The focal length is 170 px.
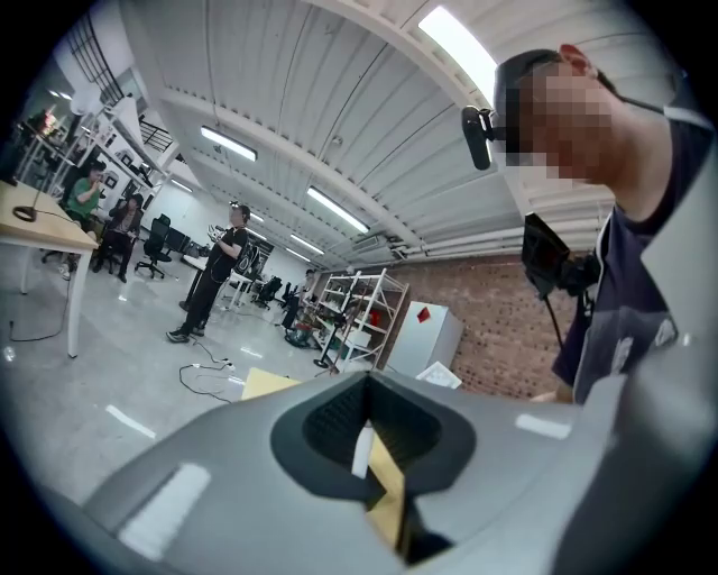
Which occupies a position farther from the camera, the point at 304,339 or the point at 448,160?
the point at 304,339

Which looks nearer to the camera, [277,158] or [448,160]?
[448,160]

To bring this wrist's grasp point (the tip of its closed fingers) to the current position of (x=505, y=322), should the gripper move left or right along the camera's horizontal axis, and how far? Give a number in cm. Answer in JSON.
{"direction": "right", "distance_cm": 152.9}

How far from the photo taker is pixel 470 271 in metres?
2.165

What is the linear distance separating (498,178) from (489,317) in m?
1.543

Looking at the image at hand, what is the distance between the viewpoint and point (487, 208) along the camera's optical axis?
1751mm

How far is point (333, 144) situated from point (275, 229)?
3808 mm

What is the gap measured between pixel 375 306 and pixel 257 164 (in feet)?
11.900

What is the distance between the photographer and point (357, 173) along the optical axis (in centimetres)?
213.9

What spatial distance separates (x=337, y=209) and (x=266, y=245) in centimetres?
351.5

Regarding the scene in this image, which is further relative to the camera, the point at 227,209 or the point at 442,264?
the point at 227,209

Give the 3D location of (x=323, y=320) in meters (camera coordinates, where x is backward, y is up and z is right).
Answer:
(-4.100, -0.824, -1.009)

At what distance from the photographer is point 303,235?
190.73 inches

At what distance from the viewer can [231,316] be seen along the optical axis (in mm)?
2805

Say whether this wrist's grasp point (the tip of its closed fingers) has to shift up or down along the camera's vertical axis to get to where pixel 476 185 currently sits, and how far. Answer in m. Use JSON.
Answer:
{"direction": "up", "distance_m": 1.213}

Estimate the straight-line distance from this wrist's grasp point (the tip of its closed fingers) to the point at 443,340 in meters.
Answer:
1.790

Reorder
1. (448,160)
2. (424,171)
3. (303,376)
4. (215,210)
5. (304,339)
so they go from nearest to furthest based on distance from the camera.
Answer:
(448,160) < (424,171) < (303,376) < (304,339) < (215,210)

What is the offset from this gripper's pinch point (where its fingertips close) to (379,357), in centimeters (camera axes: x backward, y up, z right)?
(-270.3, -116.7, 25.9)

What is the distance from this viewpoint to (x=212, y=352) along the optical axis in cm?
143.8

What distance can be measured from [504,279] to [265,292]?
5727mm

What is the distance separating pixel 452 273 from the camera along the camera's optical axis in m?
2.411

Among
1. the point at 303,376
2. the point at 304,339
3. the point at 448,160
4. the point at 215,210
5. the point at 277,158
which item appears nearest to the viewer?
the point at 448,160

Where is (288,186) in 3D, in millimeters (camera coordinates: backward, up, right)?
(-3055, 2091, -1567)

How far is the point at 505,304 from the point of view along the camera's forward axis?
5.222 ft

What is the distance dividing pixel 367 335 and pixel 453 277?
5.367ft

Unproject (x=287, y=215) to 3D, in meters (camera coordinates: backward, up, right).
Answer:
(-4.311, 2.035, -2.147)

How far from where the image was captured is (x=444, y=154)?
1.381m
